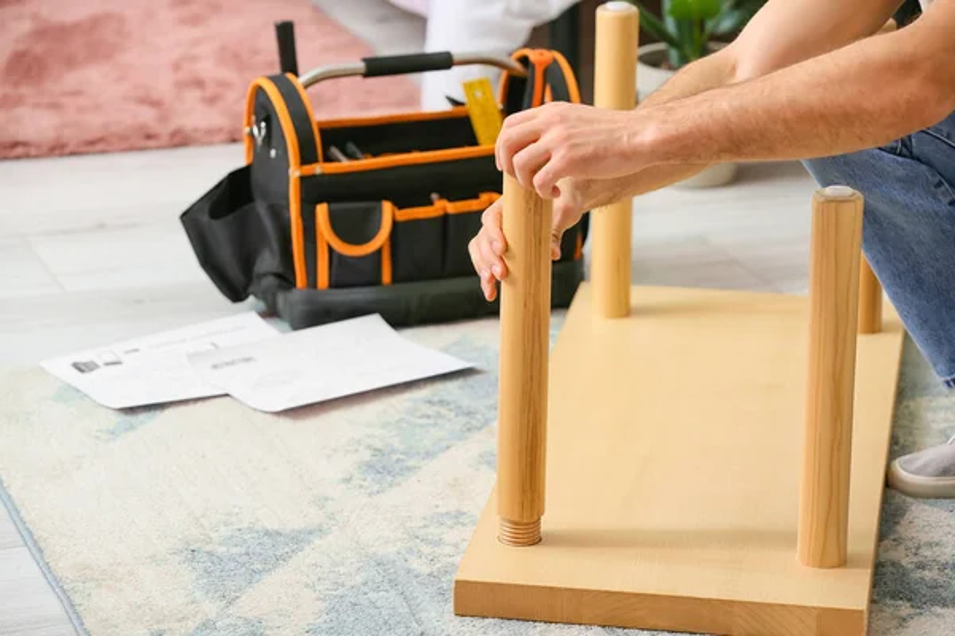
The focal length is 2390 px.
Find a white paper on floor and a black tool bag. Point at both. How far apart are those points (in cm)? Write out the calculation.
White paper on floor: at (320, 364), depth ≈ 244.3 cm
Black tool bag: at (366, 199), depth ≈ 253.5 cm
Offset in the image plane ≈ 17.9 cm
Depth offset = 253.5 − 244.3 = 9.2 cm
Straight-line distance = √(offset in the image plane² + depth offset²) = √(17.9² + 9.2²) = 20.1 cm
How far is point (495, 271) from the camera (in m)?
1.91
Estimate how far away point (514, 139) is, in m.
1.82
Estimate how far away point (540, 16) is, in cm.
309.4
